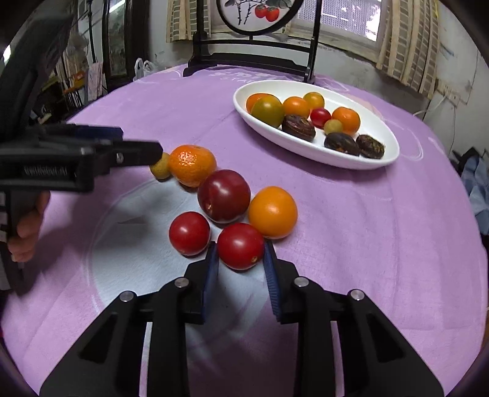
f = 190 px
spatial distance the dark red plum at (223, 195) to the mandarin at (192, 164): 4.4 centimeters
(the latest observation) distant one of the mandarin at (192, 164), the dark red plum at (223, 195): the mandarin
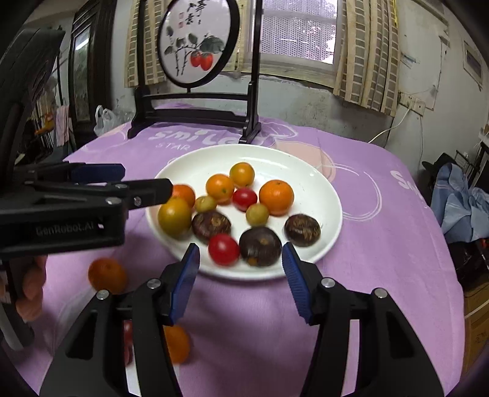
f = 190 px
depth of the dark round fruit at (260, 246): 17.3 centimeters
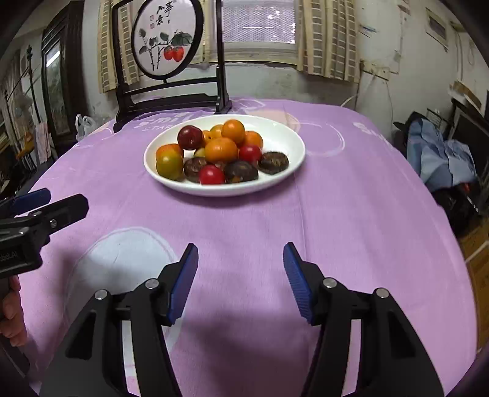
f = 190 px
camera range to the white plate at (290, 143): 30.0 centimeters
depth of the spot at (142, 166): 29.1 centimeters
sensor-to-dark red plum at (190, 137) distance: 24.9 centimeters
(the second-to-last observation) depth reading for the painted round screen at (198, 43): 30.5 centimeters
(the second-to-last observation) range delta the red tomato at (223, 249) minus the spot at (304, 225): -3.4 centimeters
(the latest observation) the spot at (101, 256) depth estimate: 16.5 centimeters
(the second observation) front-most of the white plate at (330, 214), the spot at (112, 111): the white plate at (330, 214)
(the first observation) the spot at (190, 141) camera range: 21.1 centimeters
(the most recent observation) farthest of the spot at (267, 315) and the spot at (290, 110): the spot at (290, 110)
